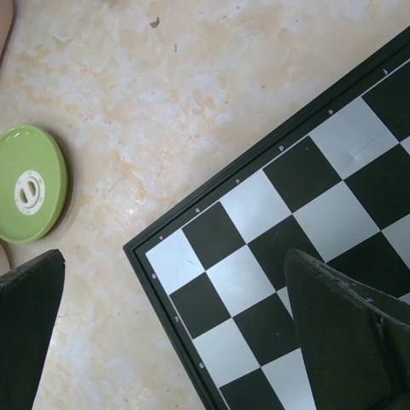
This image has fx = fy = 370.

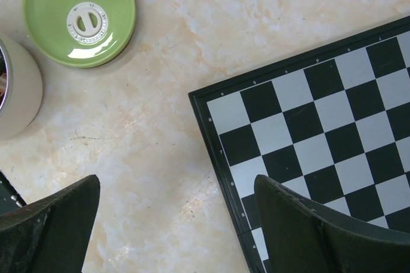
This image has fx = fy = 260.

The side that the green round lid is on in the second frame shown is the left.
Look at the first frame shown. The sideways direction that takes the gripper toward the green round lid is left.
